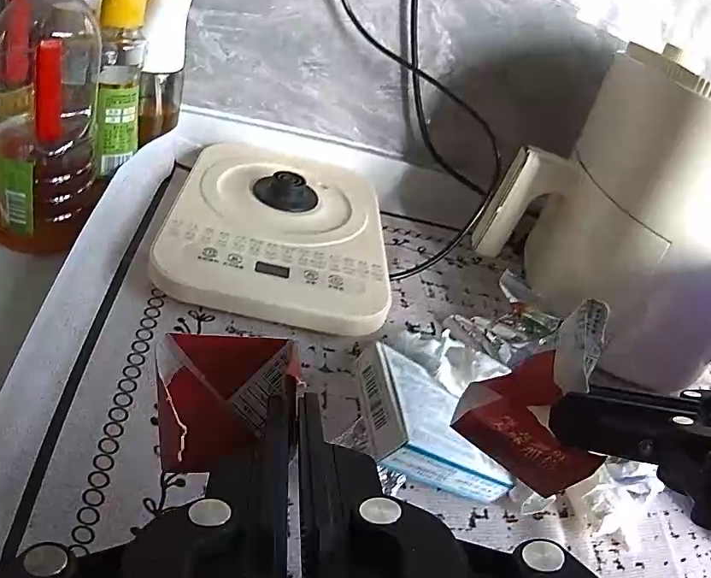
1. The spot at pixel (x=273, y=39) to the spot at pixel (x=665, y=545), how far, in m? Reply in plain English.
The distance from the spot at pixel (x=273, y=39) to the spot at pixel (x=665, y=545) is 0.530 meters.
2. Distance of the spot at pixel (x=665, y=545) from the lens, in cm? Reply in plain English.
In camera coordinates, the spot at pixel (x=665, y=545) has a depth of 29.2 centimeters.
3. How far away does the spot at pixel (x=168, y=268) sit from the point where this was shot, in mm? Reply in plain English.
In camera coordinates, the spot at pixel (x=168, y=268) has a depth of 325 millimeters.
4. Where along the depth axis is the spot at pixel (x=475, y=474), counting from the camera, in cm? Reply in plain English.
From the lens, the spot at pixel (x=475, y=474) is about 25.9 centimeters away.
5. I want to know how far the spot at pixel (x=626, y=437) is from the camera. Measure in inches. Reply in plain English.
The camera sees the spot at pixel (x=626, y=437) at a depth of 5.7 inches.
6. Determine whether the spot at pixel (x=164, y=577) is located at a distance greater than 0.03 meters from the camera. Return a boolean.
True
